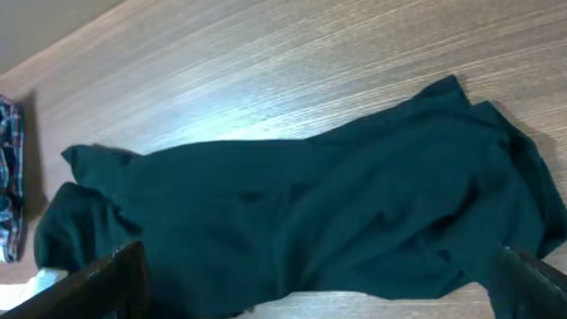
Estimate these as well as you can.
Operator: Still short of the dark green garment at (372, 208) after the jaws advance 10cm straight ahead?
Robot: Yes.
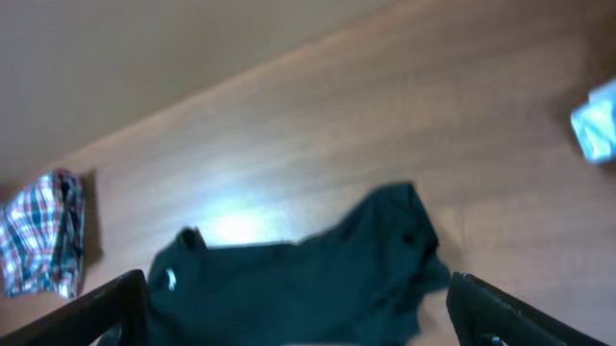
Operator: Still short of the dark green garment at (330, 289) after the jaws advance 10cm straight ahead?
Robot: Yes.
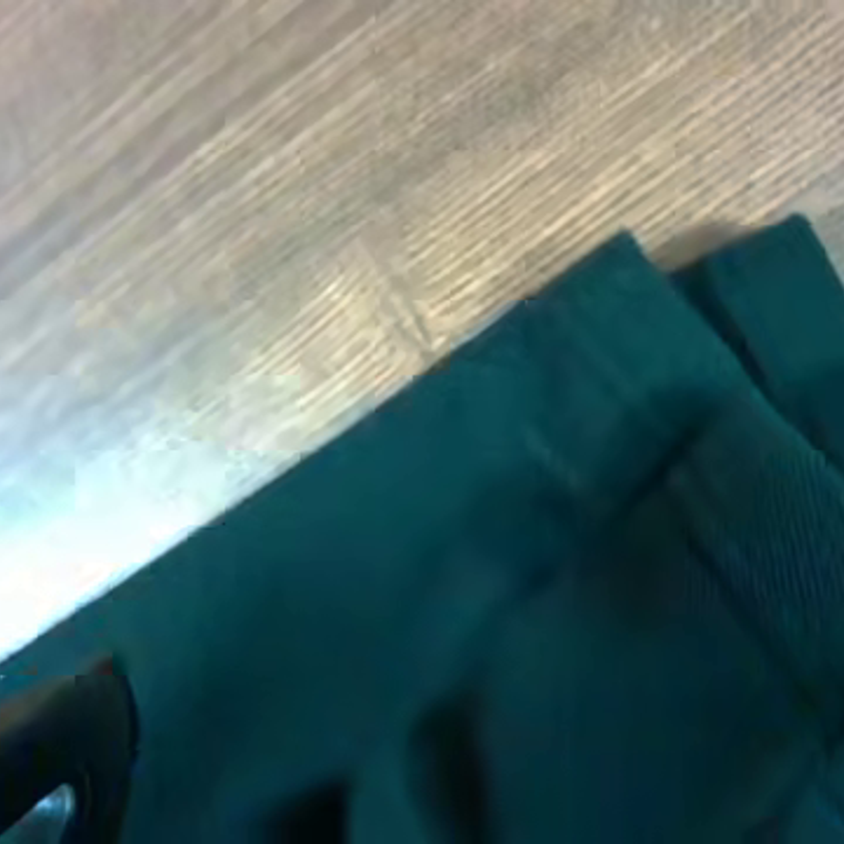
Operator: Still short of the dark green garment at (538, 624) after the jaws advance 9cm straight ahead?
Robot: No.
